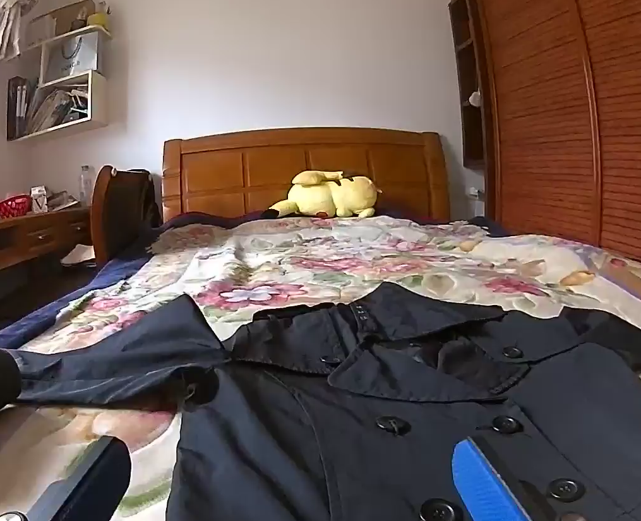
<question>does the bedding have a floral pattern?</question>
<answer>yes, it's covered in printed flowers.</answer>
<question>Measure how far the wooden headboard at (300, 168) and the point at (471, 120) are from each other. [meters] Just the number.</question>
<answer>0.94</answer>
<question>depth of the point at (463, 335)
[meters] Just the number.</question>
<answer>0.46</answer>
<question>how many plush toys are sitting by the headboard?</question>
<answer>there's one plush toy by the headboard.</answer>
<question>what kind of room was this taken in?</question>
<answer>it looks like a bedroom.</answer>
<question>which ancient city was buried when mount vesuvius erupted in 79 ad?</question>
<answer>pompeii was buried by that eruption.</answer>
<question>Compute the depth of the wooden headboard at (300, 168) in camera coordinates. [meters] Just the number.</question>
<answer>1.83</answer>
